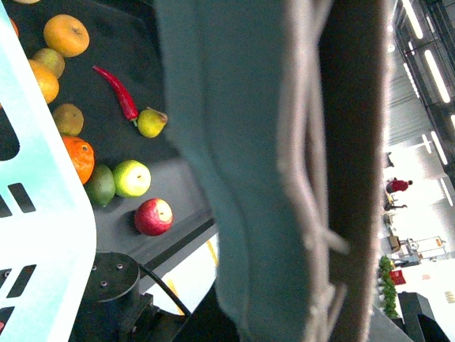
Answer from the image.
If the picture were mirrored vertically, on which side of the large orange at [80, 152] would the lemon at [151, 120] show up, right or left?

Right.

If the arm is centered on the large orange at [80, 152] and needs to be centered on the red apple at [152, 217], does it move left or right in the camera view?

Right.

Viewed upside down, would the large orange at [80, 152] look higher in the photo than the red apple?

No.

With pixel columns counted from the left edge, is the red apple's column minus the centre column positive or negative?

Negative.

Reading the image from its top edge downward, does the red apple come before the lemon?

No.

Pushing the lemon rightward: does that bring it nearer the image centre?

Yes.

